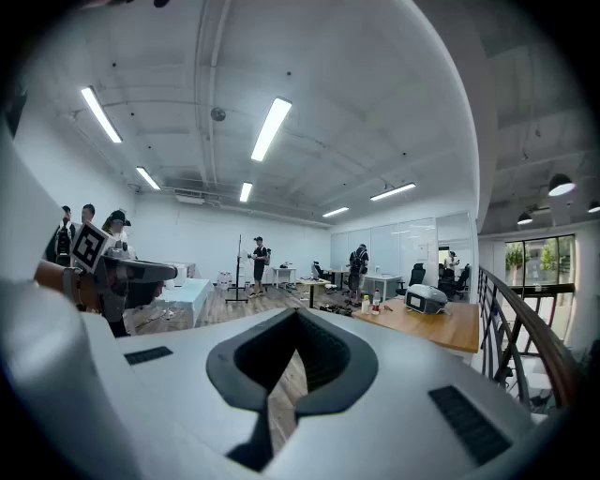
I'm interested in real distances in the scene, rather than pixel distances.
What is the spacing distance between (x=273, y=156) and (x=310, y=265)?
471.5 centimetres

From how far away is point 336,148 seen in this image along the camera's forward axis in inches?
120.73

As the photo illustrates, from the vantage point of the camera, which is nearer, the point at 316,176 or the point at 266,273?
the point at 316,176

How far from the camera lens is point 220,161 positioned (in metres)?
3.31

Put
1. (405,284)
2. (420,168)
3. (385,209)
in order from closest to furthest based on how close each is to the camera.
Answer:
(420,168)
(405,284)
(385,209)

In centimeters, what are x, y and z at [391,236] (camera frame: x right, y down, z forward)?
(302.5, -6.1, 419.9)

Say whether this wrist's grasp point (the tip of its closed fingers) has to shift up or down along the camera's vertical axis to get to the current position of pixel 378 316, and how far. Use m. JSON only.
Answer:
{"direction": "down", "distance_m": 0.644}

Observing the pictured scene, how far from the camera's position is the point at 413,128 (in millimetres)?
1987

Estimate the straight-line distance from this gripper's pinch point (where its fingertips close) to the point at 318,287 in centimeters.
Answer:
613.6

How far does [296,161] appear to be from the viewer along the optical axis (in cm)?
365.5

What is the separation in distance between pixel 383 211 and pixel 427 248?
196.2 cm

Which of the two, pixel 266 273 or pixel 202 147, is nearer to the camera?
pixel 202 147

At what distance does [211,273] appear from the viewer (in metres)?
4.65

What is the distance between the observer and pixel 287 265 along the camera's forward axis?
5823 mm

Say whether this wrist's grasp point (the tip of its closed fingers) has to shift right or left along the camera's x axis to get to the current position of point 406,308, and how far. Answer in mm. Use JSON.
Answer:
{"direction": "right", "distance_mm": 1094}

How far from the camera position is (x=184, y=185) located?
3862 mm

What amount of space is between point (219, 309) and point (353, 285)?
10.720 feet

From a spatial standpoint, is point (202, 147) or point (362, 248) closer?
point (202, 147)

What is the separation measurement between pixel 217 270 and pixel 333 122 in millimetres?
5658

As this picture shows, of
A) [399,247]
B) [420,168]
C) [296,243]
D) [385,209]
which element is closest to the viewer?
[420,168]

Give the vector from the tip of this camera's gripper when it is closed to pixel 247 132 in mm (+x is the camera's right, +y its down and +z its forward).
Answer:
(-1074, -2272, 2358)

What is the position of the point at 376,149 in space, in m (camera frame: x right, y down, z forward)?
(1.869, -2.172, 2.872)

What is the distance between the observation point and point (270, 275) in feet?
18.48

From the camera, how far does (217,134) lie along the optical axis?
238.1cm

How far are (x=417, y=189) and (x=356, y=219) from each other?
8.534 feet

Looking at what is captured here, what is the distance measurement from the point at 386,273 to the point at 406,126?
160.78 inches

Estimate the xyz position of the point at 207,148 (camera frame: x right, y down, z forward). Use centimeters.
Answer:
(-218.8, -214.5, 268.8)
